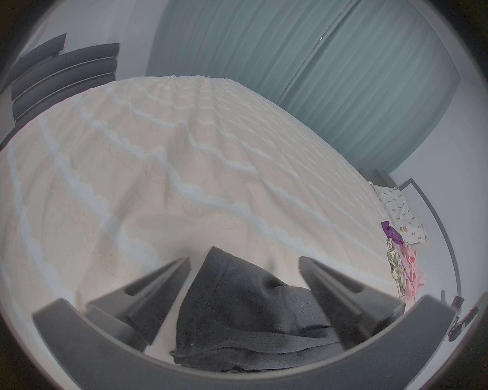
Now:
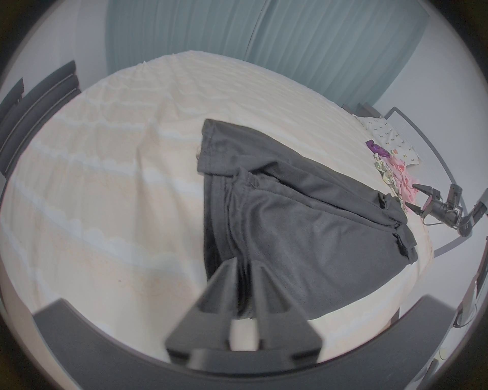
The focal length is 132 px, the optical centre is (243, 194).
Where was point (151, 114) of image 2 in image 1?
[126, 181]
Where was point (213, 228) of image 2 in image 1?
moved
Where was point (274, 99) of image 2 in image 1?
[306, 171]
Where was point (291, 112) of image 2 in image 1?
[323, 196]
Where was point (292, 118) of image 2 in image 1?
[324, 209]
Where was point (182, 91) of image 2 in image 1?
[193, 138]
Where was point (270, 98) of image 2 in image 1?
[302, 169]
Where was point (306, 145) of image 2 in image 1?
[335, 264]
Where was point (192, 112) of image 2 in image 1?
[191, 195]
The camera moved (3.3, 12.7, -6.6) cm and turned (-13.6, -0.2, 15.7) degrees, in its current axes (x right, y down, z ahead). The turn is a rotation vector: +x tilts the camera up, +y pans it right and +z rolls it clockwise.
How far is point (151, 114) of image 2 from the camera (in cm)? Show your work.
Same point in image 1: (126, 181)
Lens distortion: too large to triangulate
Depth ~ 16.9 cm
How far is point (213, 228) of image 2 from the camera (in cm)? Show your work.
Same point in image 1: it moved, so can't triangulate
Depth ~ 11.2 cm
